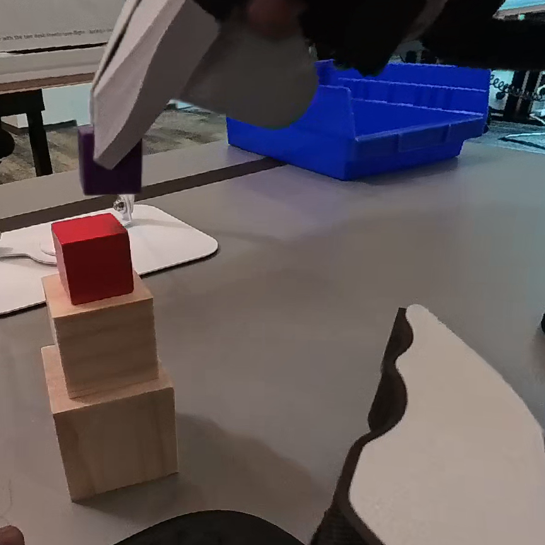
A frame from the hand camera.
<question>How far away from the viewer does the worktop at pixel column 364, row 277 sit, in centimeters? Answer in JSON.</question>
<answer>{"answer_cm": 41.8}</answer>
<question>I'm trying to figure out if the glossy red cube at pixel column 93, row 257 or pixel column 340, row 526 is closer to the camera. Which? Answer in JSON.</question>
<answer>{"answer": "pixel column 340, row 526"}</answer>
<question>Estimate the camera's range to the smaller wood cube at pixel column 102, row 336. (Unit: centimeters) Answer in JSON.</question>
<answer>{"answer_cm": 18.3}</answer>
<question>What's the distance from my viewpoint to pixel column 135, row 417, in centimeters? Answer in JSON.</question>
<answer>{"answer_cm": 19.7}</answer>
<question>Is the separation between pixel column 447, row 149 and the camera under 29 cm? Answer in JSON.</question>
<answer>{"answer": false}</answer>
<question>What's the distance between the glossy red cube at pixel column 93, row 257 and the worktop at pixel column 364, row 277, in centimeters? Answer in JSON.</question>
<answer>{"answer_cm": 27.4}</answer>
